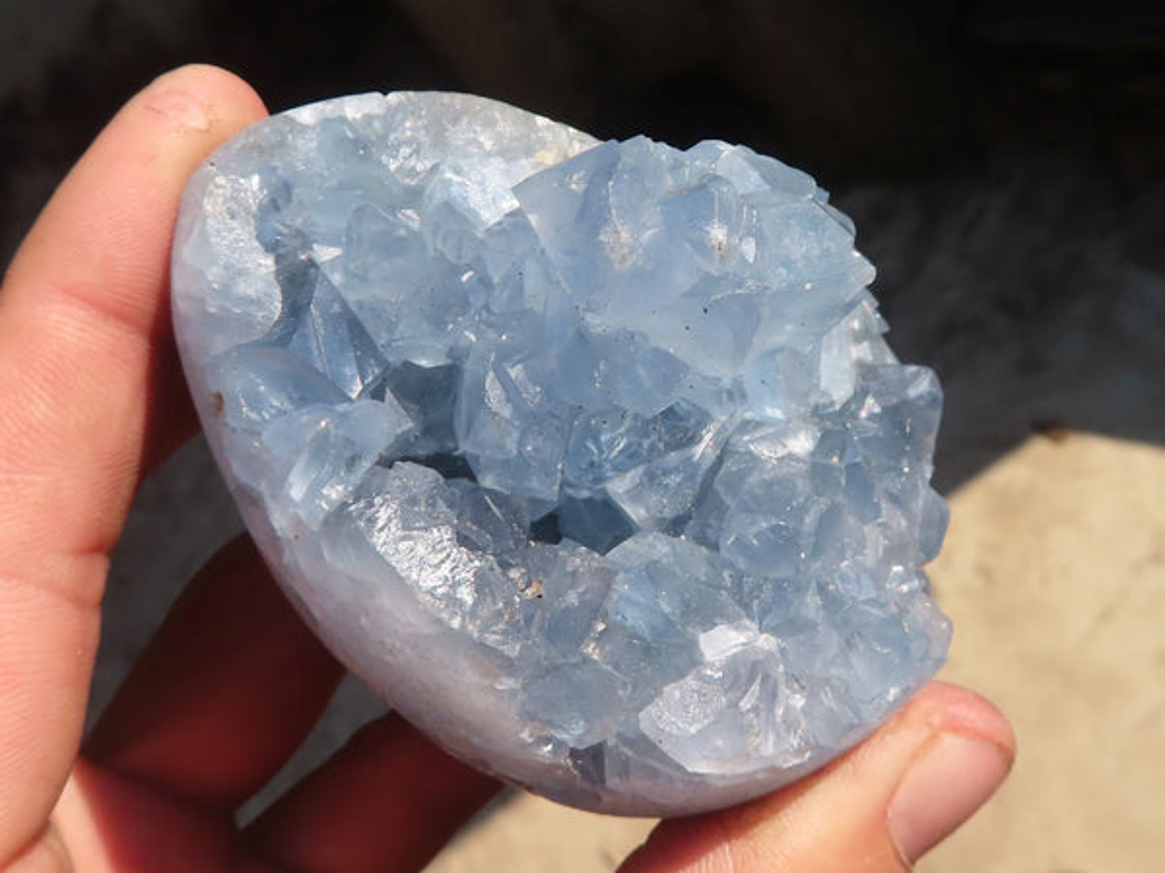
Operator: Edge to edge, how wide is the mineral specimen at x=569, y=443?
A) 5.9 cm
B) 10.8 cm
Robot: A
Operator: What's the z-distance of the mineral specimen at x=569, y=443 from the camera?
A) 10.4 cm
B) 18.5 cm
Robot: B
